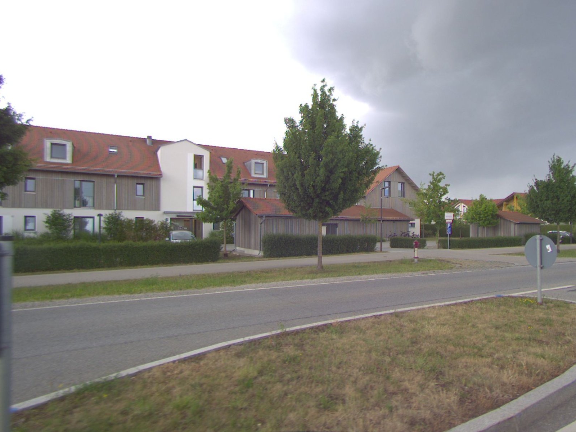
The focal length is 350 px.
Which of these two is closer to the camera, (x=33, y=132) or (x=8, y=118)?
(x=8, y=118)

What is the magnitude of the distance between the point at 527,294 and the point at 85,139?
1398 inches

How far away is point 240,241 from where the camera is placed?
976 inches

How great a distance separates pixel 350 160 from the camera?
12939 millimetres

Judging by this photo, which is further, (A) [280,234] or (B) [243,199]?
(B) [243,199]

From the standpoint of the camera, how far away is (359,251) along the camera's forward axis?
20.6m

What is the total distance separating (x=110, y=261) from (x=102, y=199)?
16135 mm

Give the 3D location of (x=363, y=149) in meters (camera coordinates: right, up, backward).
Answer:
(2.93, 2.46, -13.49)

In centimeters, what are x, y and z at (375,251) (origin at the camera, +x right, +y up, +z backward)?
(522, -201, -2078)

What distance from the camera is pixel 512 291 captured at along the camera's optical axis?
6.93m

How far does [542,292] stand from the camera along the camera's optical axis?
23.1ft

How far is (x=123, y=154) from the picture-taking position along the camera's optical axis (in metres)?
32.5

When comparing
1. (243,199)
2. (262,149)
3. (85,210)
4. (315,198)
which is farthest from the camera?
(262,149)

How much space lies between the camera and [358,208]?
137 ft

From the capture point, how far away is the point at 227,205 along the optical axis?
21.6 meters

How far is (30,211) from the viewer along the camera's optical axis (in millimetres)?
28765

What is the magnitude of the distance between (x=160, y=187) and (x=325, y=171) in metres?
23.3

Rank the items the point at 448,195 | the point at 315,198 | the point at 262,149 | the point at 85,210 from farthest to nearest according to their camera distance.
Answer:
the point at 262,149 → the point at 85,210 → the point at 448,195 → the point at 315,198

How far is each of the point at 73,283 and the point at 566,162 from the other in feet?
94.7

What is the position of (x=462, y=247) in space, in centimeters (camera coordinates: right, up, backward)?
(1192, -209, -2357)

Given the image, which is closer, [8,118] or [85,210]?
[8,118]

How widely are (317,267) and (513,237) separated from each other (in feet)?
82.5

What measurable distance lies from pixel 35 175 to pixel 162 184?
9.17 metres
